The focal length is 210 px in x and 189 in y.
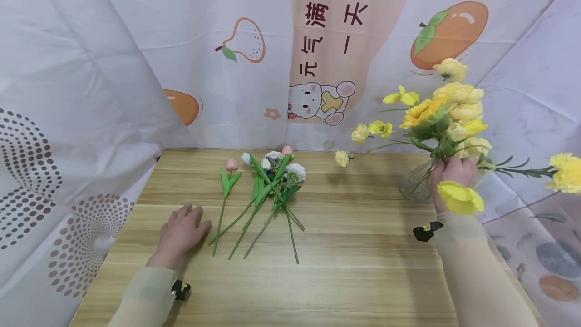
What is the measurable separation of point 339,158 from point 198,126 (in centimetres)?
46.3

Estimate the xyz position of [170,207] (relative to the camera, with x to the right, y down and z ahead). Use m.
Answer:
(-0.329, 0.140, 0.602)

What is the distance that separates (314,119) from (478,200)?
46.6 centimetres

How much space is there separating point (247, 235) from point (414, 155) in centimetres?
66.8

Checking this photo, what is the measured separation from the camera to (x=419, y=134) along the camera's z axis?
456mm

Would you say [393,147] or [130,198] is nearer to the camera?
[130,198]

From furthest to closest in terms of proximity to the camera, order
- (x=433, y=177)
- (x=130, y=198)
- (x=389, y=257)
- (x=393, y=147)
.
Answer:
(x=393, y=147), (x=130, y=198), (x=389, y=257), (x=433, y=177)

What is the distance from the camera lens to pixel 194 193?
64.1 centimetres

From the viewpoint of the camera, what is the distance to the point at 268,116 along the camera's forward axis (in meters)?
0.625

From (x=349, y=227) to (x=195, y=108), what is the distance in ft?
1.872

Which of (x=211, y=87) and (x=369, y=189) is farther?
(x=369, y=189)

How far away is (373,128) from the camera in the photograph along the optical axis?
460 mm

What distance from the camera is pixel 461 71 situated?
45.6 centimetres

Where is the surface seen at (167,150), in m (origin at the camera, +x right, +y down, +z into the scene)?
(-0.428, -0.049, 0.764)

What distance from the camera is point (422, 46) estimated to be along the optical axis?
47.6 centimetres

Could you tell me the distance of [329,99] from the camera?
0.595m

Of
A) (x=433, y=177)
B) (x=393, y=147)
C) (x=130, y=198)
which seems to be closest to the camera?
(x=433, y=177)

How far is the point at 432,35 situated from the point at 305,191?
1.732 feet

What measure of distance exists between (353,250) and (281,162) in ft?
1.106

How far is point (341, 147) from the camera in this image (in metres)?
0.759

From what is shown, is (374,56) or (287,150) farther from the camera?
(287,150)

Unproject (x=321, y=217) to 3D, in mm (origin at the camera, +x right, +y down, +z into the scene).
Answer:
(102, 175, 609)

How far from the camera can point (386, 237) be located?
0.574 m
